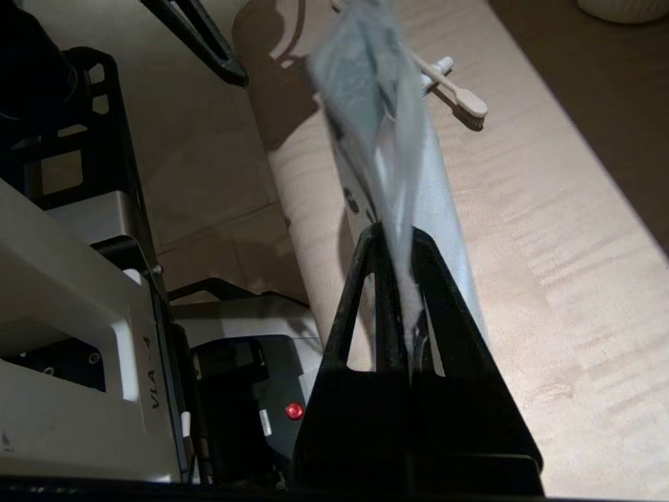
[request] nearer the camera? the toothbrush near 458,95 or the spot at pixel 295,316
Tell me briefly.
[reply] Going with the toothbrush near 458,95.
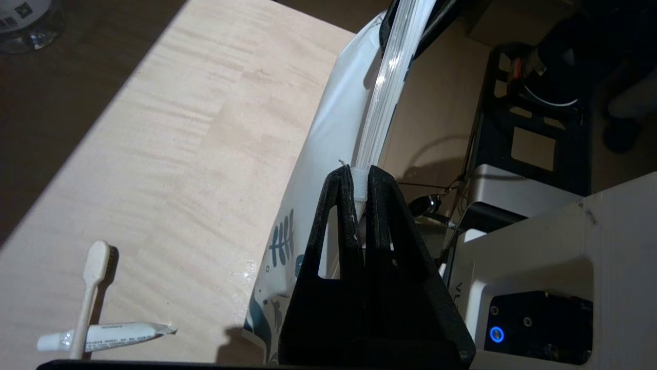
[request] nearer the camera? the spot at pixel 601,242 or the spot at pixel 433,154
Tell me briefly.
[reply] Going with the spot at pixel 601,242.
